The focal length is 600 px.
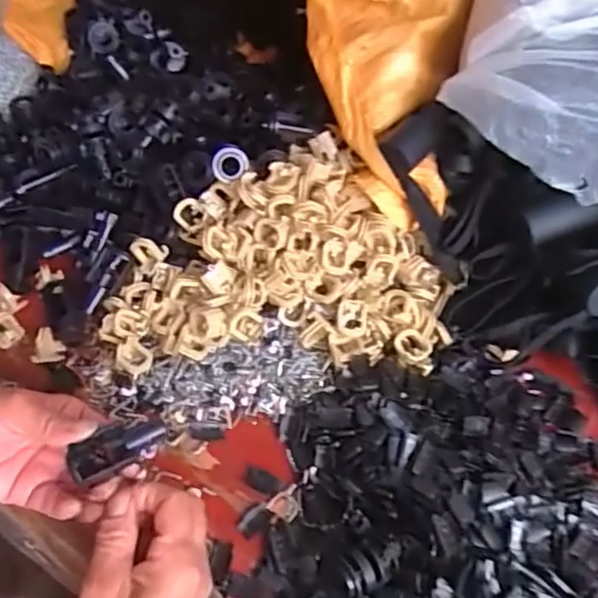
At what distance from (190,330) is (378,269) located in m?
0.151

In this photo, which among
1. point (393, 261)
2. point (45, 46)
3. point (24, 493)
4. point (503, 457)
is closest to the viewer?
point (24, 493)

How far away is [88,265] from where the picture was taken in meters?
0.468

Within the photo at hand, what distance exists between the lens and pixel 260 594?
1.209 feet

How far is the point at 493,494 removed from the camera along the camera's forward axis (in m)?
0.382

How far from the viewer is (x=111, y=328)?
444 mm

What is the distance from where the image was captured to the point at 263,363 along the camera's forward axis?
43.5 cm

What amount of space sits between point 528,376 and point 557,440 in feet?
0.177

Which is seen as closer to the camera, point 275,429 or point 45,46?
point 275,429

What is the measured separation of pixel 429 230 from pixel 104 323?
25.3 centimetres

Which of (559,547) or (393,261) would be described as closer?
(559,547)

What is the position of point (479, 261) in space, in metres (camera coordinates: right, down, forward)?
(0.136, -0.028, 0.455)

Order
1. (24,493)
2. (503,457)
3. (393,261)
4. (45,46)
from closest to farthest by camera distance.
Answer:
1. (24,493)
2. (503,457)
3. (393,261)
4. (45,46)

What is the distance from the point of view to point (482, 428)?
413 mm

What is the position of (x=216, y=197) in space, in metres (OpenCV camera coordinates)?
(-0.066, -0.081, 0.478)

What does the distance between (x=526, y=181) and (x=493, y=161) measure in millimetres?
33

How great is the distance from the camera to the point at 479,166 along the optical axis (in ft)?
1.521

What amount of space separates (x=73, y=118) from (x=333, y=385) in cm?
31.4

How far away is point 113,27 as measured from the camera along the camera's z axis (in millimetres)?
583

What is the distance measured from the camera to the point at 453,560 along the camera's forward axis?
1.170 feet

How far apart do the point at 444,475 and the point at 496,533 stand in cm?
4.4

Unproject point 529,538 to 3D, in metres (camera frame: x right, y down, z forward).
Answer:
(0.142, 0.147, 0.371)

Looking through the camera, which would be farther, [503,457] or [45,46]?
[45,46]
